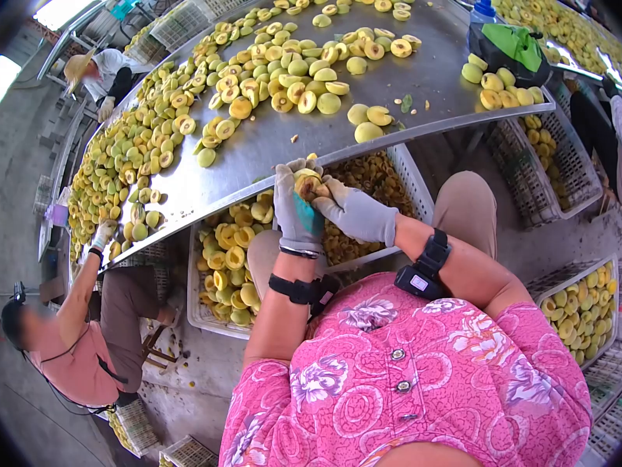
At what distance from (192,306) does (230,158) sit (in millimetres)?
523

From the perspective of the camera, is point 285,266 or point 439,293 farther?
point 285,266

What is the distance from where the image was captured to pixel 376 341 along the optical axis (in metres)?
0.248

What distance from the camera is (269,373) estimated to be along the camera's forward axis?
0.276 metres

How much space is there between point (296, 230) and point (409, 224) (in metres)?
0.164

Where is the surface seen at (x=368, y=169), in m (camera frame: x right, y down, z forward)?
(0.205, -0.231, 0.822)

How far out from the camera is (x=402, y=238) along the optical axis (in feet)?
1.033

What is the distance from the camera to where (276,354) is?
1.077 feet

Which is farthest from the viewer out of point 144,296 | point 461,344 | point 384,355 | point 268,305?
point 144,296

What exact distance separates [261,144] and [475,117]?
1.727ft

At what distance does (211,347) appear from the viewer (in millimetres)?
995

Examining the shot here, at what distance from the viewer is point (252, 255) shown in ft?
1.757

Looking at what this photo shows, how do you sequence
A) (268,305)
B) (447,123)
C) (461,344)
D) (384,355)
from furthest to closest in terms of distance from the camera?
(447,123) > (268,305) > (384,355) > (461,344)

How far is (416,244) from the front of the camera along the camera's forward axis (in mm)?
311

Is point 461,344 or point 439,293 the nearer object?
point 461,344

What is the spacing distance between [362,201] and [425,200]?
1.133ft

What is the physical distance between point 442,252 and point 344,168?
25.54 inches

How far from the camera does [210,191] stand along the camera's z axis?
614 mm

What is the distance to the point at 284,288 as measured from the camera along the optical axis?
0.357 metres

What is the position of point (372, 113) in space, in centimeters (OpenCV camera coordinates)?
(13.5, -27.1, 47.7)

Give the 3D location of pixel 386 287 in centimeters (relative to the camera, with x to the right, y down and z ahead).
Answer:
(11.4, 8.2, 34.4)

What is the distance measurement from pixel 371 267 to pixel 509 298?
0.660 m

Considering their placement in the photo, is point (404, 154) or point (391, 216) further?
point (404, 154)
